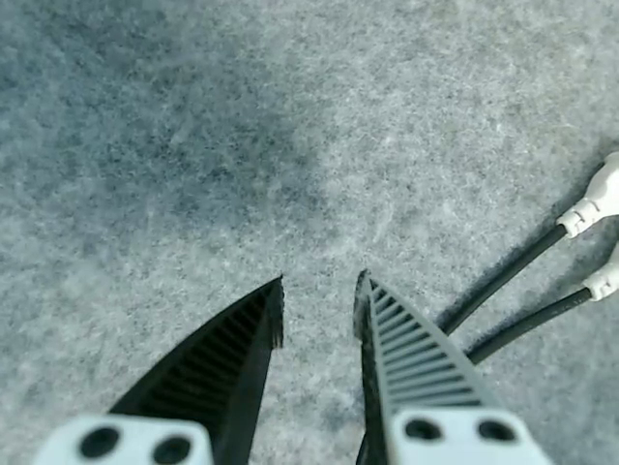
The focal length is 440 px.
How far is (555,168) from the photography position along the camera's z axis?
0.20 m

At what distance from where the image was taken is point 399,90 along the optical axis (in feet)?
0.70

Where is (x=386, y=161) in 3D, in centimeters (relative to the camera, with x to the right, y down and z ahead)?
(3.6, -3.2, 20.3)

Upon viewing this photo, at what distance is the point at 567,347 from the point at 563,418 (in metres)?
0.03

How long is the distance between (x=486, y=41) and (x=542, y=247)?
0.11 metres

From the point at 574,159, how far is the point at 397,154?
8.2cm

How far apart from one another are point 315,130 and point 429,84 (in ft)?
0.20

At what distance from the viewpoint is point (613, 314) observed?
180 millimetres

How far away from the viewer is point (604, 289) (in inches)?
7.23

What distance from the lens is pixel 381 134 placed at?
20.7 centimetres

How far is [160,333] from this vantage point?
0.18 m

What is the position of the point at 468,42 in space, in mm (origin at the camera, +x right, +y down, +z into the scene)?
(80, -94, 220)

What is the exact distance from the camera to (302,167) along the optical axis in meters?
0.20

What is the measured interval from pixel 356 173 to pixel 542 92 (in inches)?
4.01

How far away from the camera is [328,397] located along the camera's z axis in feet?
0.56

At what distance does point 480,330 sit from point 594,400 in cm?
4.9

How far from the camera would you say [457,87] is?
0.21m

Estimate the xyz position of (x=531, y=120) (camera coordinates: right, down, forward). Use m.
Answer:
(0.106, -0.053, 0.210)
